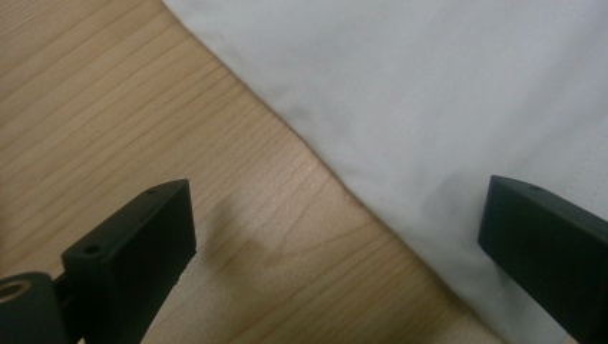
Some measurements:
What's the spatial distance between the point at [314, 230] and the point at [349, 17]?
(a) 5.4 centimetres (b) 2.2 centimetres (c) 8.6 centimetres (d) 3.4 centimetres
c
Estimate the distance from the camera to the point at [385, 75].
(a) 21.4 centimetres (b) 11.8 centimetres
b
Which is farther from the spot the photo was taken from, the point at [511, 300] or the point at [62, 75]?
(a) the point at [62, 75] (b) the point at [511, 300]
a
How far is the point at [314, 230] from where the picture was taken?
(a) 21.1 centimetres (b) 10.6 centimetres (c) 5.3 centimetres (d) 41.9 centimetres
b
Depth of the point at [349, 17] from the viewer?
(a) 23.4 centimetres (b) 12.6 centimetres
b
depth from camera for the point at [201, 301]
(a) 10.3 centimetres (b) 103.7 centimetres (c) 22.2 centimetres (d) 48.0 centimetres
a
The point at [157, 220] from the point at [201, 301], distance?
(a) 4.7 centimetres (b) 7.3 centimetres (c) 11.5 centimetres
a
